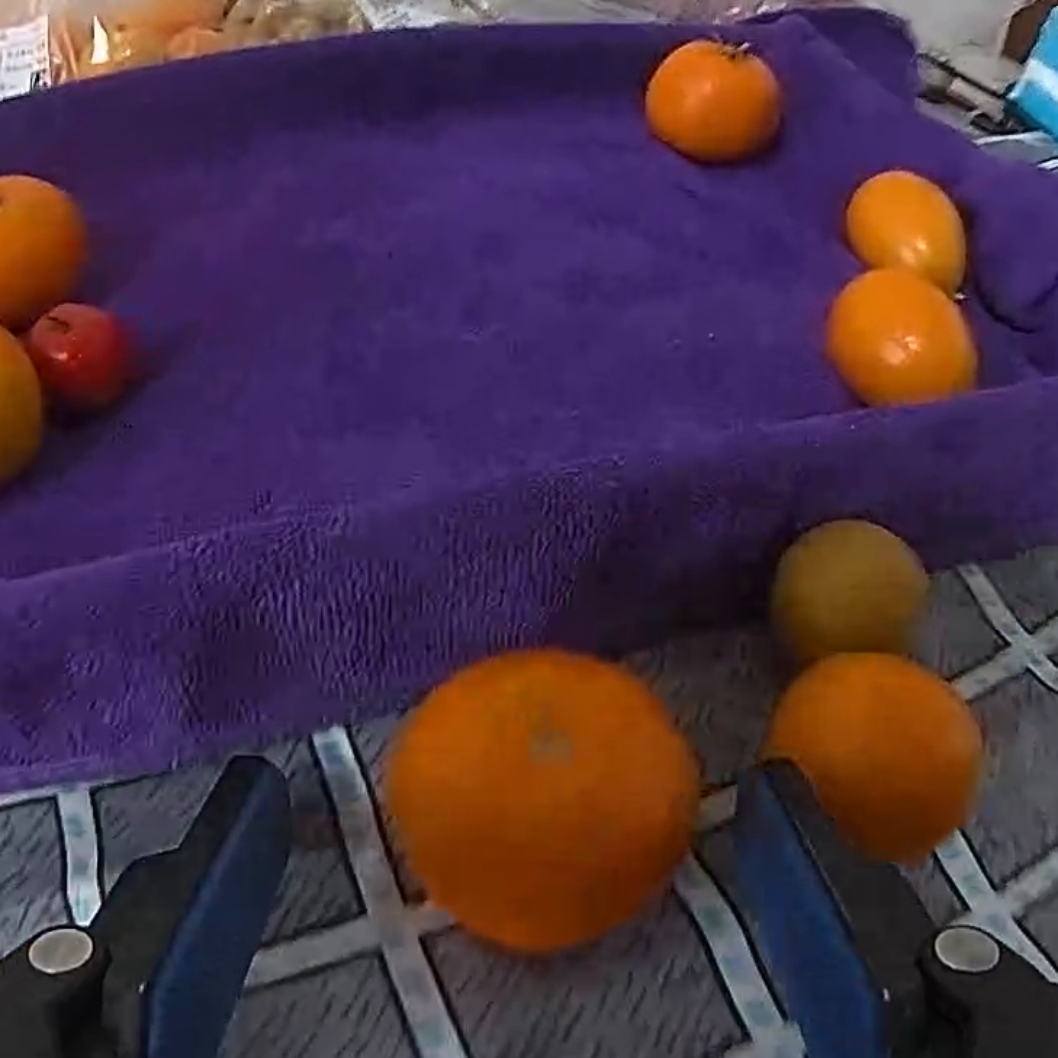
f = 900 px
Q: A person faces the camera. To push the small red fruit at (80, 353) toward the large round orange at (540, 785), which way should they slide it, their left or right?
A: left
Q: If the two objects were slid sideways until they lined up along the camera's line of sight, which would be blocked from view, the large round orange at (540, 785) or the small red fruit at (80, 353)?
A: the small red fruit
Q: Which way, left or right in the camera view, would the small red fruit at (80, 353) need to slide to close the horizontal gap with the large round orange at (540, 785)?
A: right
